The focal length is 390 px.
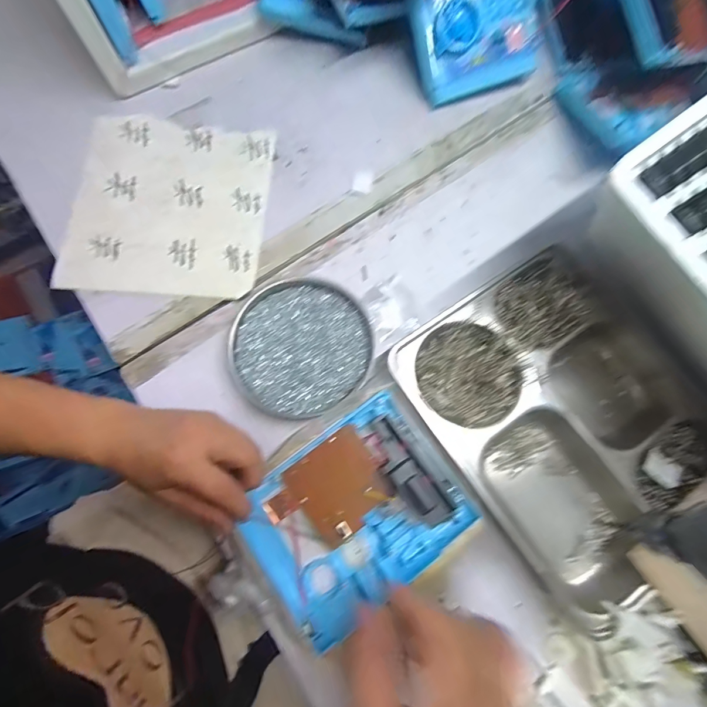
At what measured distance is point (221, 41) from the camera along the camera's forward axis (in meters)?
0.48

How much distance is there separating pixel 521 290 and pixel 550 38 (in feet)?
1.11

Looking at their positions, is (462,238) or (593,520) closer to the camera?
(593,520)

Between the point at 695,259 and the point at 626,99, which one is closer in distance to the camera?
the point at 695,259

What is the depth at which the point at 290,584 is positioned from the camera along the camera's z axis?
1.030ft

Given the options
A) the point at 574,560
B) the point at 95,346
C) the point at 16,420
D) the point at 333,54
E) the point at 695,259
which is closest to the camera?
the point at 695,259

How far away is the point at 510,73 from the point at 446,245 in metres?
0.22

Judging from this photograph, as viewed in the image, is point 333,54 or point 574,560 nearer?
point 574,560

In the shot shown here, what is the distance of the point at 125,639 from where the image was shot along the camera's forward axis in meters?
0.24

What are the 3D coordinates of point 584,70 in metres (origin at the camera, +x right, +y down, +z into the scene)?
(0.274, -0.336, 0.467)

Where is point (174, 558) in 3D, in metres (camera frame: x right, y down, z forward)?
(-0.175, 0.201, 0.385)

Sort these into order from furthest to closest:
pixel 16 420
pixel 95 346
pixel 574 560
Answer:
pixel 95 346 → pixel 574 560 → pixel 16 420

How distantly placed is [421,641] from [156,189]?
0.48 m

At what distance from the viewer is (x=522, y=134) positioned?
1.524 ft

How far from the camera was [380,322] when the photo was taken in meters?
0.40

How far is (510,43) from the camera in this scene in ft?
1.44

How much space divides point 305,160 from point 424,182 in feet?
0.45

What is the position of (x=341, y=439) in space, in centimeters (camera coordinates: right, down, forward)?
(-1.0, 7.4, 33.7)

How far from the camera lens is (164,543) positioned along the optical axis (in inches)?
15.52

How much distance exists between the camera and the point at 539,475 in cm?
37.0

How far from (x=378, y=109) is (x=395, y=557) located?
1.567ft

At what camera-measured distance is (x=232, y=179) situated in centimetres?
43.8

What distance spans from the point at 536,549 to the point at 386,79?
536mm
